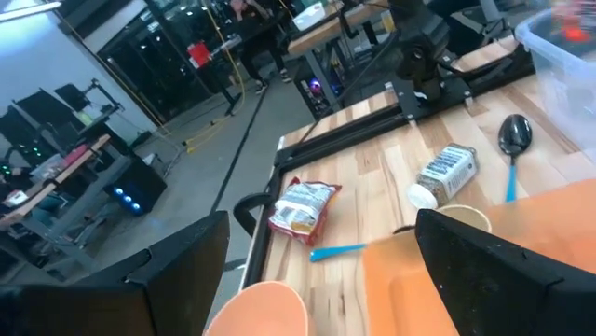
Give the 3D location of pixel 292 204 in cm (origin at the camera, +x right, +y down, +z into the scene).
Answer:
(-1.2, 5.9, 52.5)

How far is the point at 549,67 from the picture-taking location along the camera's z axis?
0.362 metres

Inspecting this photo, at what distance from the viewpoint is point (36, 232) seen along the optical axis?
106.33 inches

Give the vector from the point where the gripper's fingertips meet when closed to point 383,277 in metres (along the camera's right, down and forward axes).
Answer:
(0.095, 0.116, 0.271)

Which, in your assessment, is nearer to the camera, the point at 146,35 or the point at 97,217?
the point at 97,217

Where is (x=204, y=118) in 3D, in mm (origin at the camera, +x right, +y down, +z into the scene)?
(-1579, -873, 4984)

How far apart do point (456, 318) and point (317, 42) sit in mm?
1897

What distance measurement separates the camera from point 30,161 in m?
3.172

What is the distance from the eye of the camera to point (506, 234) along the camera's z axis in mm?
338

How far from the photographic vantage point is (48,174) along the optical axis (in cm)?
295.8

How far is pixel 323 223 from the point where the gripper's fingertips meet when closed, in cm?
40.9

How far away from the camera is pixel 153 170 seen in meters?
3.625

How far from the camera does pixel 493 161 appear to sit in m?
0.444

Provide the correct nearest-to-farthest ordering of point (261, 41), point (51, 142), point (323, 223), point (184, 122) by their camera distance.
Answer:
point (323, 223)
point (51, 142)
point (261, 41)
point (184, 122)

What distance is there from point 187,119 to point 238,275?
4.038m

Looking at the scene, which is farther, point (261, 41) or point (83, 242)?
point (261, 41)

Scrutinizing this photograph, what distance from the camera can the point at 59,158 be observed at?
3088 millimetres

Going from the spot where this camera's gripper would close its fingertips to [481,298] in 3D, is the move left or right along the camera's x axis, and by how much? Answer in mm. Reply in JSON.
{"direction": "right", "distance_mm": 36}

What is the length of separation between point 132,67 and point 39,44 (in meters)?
1.120

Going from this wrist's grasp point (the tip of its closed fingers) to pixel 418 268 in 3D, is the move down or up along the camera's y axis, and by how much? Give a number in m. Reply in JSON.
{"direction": "down", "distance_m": 0.103}

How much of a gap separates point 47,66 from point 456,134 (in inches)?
200.64

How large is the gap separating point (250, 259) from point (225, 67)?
4.466 metres

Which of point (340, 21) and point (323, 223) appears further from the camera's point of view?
point (340, 21)

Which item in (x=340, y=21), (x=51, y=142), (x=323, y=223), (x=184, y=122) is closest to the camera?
(x=323, y=223)

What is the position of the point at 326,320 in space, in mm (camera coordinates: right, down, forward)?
(34, 194, 391)

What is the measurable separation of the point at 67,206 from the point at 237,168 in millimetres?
1716

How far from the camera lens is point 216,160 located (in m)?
3.524
